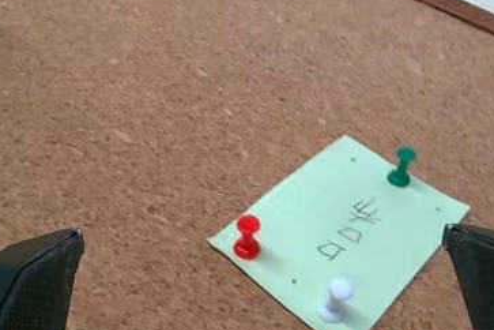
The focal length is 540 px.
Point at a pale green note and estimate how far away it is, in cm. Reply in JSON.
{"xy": [334, 220], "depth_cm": 17.0}
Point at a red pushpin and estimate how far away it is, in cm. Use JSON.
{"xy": [247, 247], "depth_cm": 15.8}
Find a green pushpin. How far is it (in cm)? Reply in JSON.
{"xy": [398, 176], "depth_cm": 18.2}
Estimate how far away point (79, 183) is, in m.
0.170
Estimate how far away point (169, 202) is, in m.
0.169
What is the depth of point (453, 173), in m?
0.191
